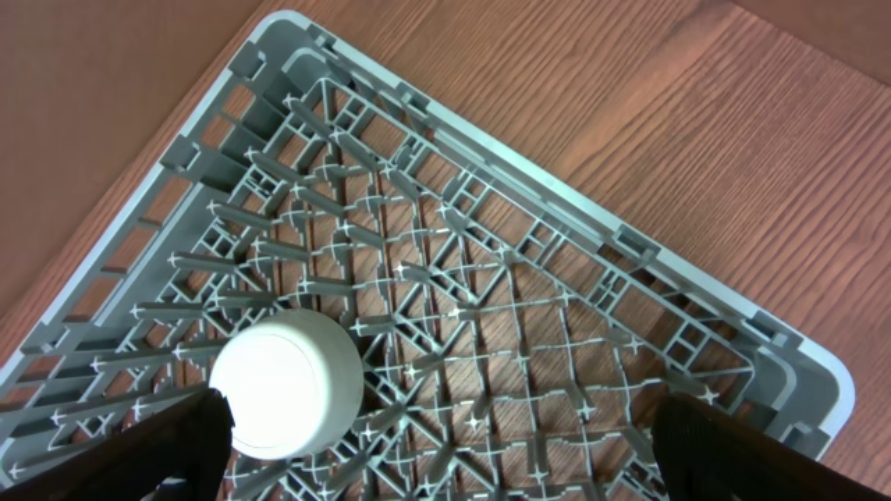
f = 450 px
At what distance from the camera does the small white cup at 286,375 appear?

12.9 inches.

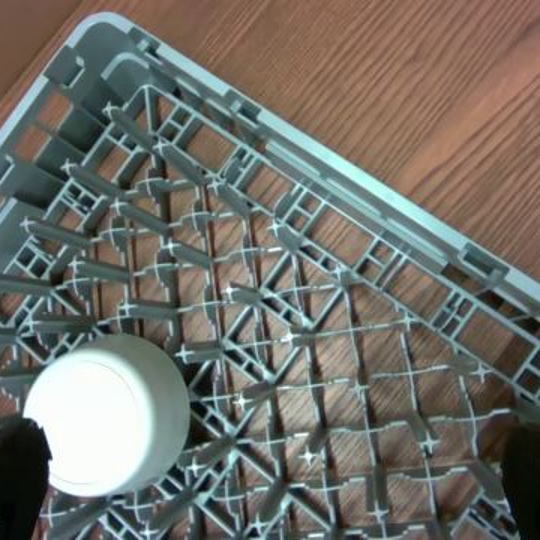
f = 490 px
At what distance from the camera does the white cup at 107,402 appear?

12.8 inches.

